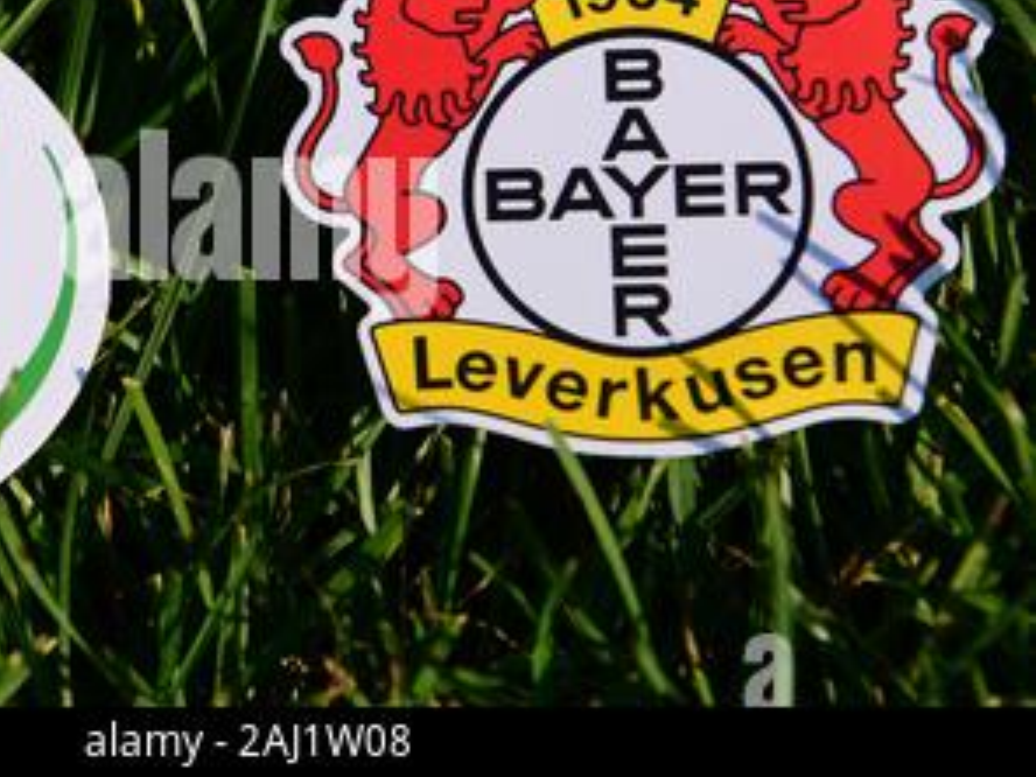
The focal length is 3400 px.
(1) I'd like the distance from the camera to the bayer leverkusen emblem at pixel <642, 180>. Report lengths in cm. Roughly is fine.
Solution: 46 centimetres
